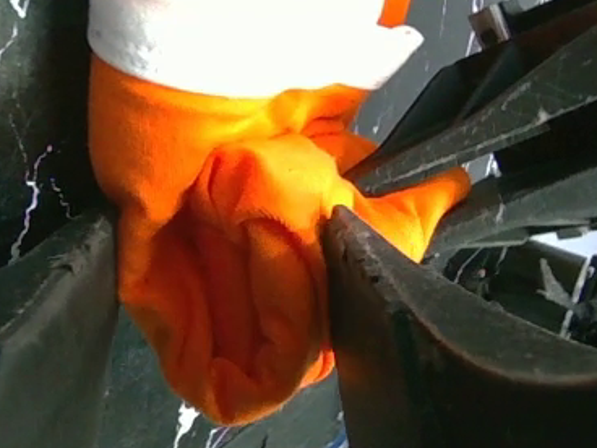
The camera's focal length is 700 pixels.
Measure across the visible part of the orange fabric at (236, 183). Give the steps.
Physical size ≈ 6.2 cm
Edge pixels: (130, 316), (311, 91)
Size in the image = √((311 - 130)² + (316 - 91)²) = 289 px
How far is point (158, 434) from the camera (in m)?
0.19
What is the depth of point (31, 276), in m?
0.10
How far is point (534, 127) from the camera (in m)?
0.17
